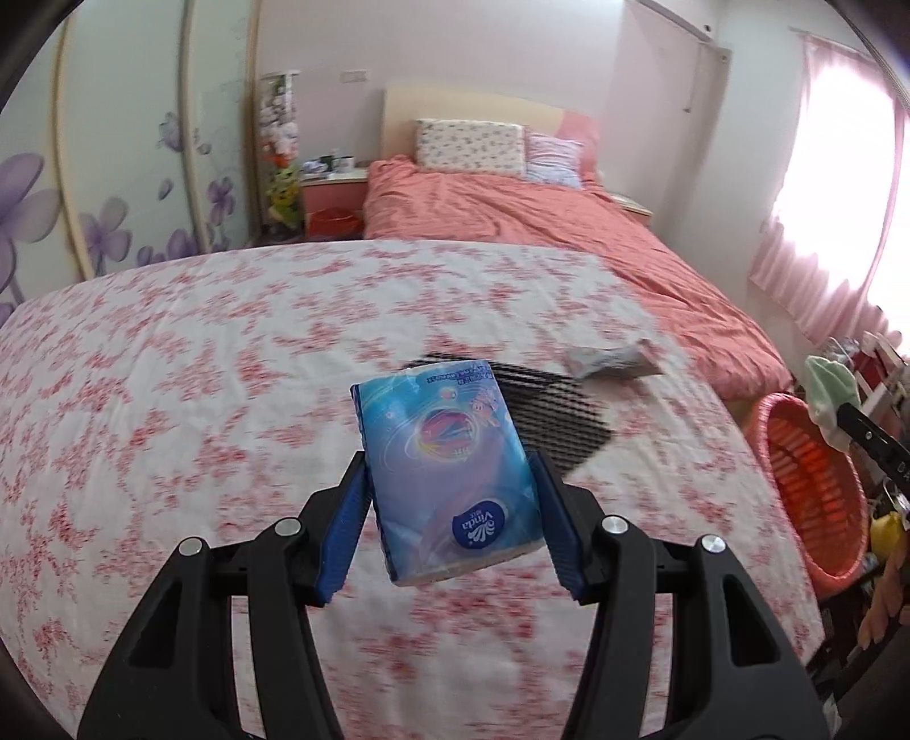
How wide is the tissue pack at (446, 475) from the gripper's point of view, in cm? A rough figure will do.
About 5cm, judging by the image.
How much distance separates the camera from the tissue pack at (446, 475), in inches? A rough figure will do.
It's roughly 4in from the lens.
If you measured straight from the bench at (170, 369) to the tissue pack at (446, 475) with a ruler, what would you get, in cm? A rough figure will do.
That's roughly 27cm.
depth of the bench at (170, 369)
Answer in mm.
230mm.
